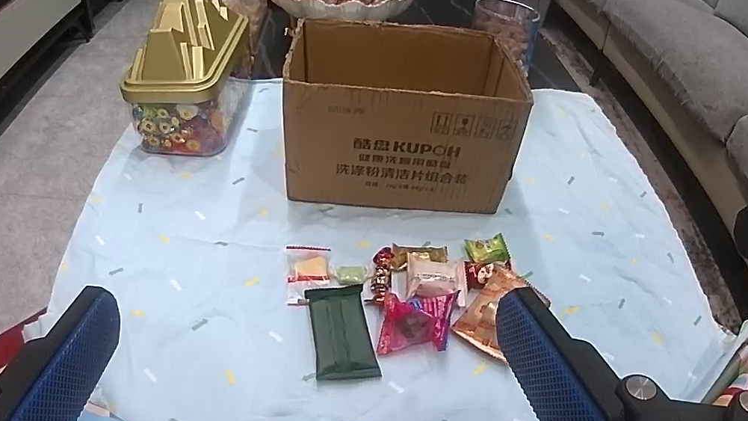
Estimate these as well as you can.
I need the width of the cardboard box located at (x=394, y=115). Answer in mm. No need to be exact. 229 millimeters
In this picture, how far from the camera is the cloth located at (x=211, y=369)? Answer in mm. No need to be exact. 356 millimeters
